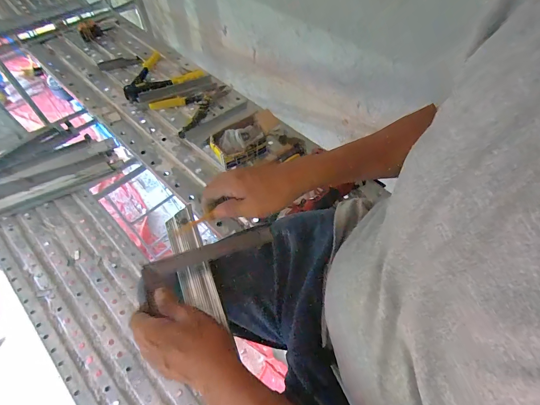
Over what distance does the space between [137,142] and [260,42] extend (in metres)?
0.605

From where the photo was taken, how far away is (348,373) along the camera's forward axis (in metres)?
0.313

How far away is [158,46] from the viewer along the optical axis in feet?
3.404

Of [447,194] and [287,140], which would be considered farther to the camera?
[287,140]

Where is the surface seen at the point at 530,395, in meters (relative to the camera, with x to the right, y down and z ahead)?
(0.140, 0.104, 0.155)

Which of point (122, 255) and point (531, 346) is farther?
point (122, 255)

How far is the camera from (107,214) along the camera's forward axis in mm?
1138

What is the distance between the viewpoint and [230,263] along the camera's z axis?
46.0 cm

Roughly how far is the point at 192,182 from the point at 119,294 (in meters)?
0.533

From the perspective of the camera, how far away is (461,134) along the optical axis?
211 millimetres

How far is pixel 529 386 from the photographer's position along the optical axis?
0.156m

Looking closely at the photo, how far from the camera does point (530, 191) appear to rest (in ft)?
0.511

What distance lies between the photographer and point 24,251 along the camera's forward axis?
1.015 meters

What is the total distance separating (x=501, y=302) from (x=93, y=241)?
1185mm

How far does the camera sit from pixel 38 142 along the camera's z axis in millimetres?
1213

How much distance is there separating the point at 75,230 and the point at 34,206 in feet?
0.616

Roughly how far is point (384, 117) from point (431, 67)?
0.588 feet

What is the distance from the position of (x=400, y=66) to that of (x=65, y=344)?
4.195 ft

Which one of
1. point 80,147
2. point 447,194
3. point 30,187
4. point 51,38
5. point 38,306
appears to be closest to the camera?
point 447,194

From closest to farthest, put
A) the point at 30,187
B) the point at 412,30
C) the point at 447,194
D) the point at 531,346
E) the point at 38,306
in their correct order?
the point at 531,346 → the point at 447,194 → the point at 412,30 → the point at 38,306 → the point at 30,187

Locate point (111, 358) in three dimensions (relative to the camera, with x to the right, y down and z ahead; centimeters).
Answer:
(-46.8, 45.9, 84.3)

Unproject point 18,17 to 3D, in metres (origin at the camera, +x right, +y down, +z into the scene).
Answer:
(-0.992, -0.729, 1.126)

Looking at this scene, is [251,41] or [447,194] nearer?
[447,194]
